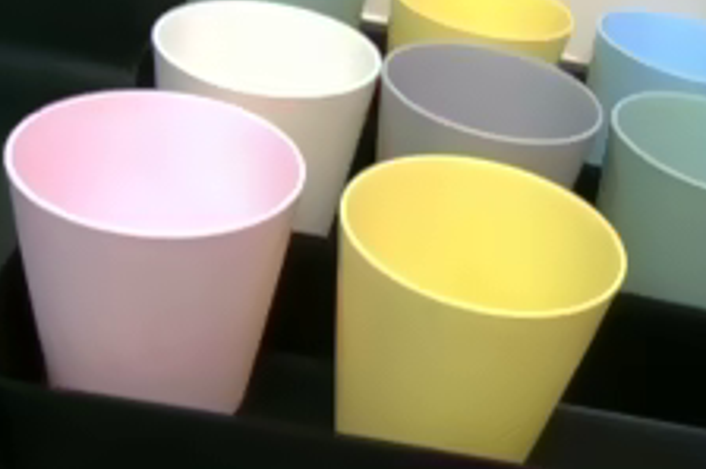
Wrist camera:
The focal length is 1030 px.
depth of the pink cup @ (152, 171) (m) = 0.304
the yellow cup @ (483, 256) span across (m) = 0.066
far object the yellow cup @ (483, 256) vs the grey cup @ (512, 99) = grey cup
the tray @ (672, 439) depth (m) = 0.351
